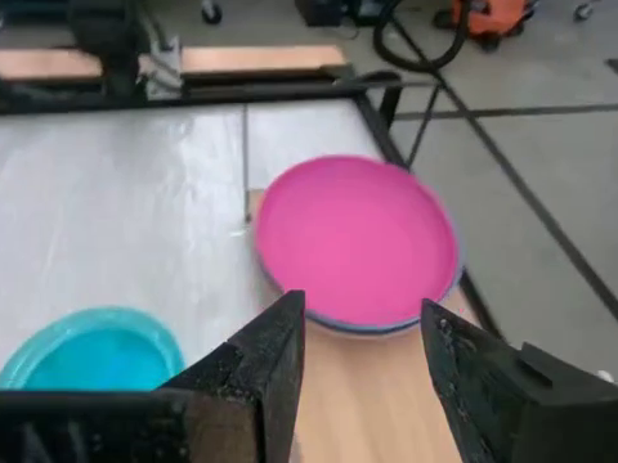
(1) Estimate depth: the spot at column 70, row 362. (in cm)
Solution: approximately 38.1 cm
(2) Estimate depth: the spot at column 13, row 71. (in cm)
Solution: approximately 64.1 cm
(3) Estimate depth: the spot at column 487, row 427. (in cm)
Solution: approximately 7.0 cm
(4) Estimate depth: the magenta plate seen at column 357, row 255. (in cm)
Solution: approximately 40.2 cm
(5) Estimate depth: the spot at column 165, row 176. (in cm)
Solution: approximately 54.4 cm
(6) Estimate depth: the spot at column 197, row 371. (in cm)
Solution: approximately 6.5 cm
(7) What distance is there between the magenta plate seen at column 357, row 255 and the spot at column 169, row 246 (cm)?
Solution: approximately 21.7 cm
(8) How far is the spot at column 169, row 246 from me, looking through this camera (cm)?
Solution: approximately 47.5 cm
